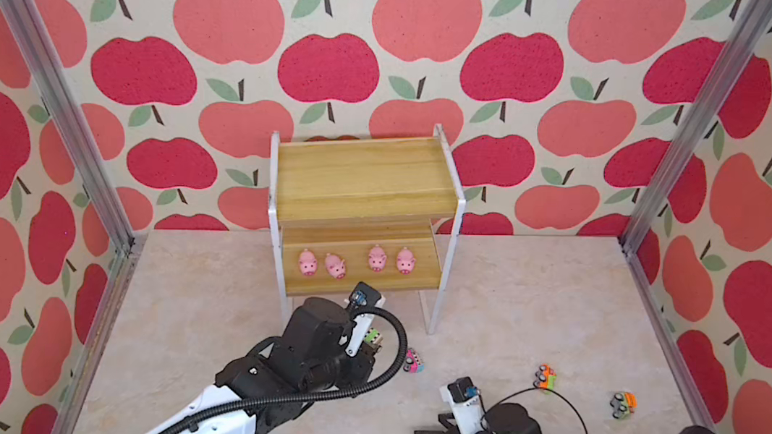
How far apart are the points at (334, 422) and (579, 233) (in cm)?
75.4
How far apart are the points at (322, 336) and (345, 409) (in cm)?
40.4
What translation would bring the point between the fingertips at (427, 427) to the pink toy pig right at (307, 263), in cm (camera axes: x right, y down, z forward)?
-20.9, -28.2, 3.6
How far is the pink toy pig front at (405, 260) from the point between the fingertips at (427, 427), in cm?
29.4
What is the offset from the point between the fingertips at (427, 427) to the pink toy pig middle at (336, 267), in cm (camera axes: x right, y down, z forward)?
-15.8, -27.5, 2.9
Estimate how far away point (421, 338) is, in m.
1.063
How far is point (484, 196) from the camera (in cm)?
119.7
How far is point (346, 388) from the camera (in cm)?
71.6
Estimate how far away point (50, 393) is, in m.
0.983
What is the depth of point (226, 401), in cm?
54.1
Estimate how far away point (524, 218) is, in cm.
123.6
